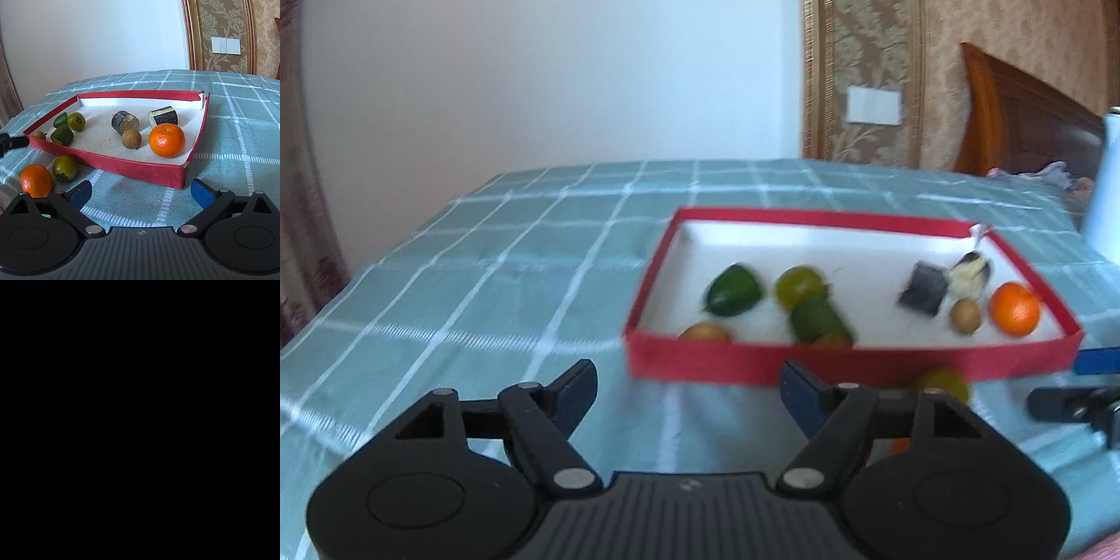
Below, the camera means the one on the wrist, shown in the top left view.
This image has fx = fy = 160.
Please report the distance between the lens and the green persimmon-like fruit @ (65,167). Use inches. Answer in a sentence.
The green persimmon-like fruit @ (65,167) lies at roughly 7.0 in from the camera.
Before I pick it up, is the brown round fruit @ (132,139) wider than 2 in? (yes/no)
No.
